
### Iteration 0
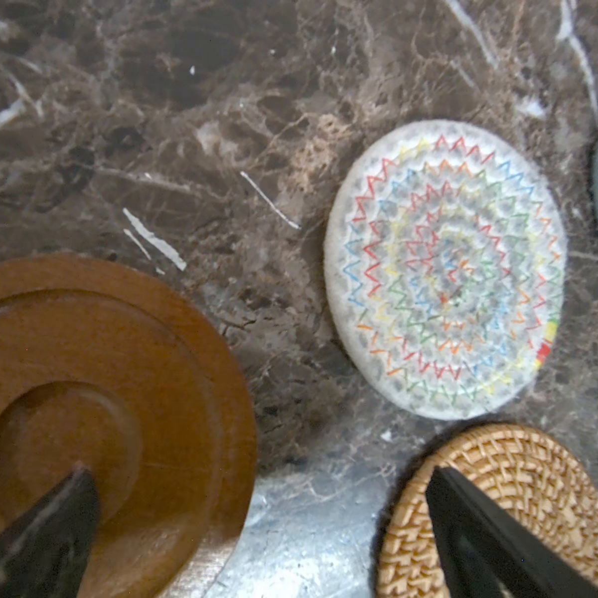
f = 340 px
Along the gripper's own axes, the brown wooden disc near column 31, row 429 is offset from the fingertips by 6.4cm left, 1.5cm up and 0.8cm forward.
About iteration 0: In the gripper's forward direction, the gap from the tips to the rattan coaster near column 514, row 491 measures 2.2cm.

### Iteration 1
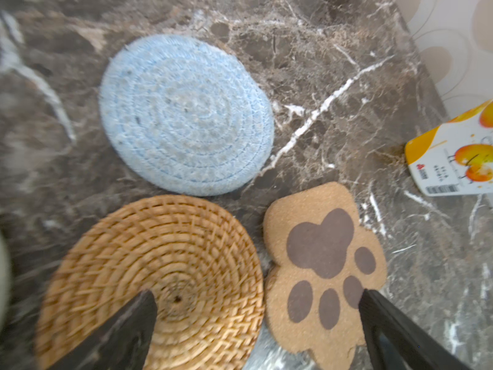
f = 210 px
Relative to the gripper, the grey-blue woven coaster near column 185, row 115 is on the left.

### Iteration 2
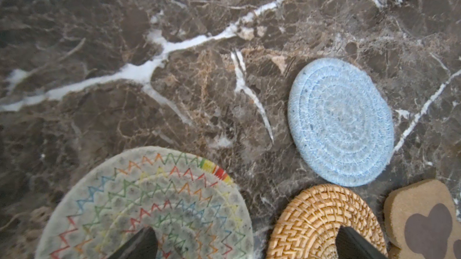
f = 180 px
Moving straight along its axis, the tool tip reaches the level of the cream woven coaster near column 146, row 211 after 1.3cm.
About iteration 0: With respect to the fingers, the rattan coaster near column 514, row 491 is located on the right.

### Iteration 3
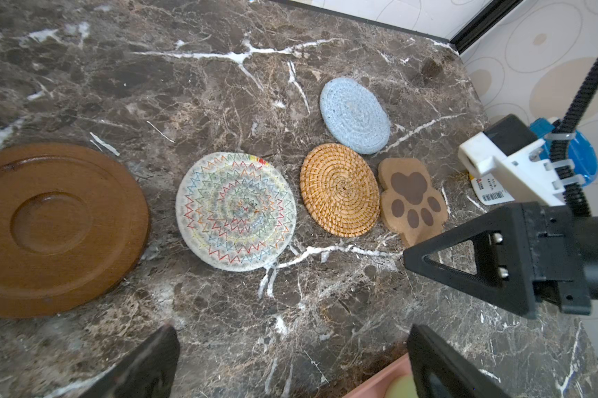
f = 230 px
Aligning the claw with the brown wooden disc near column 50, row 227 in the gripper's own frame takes 16.0cm left and 0.8cm up.
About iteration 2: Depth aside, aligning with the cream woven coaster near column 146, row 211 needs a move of 5.6cm left and 0.6cm up.
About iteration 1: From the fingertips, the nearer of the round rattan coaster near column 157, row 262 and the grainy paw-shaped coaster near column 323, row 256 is the round rattan coaster.
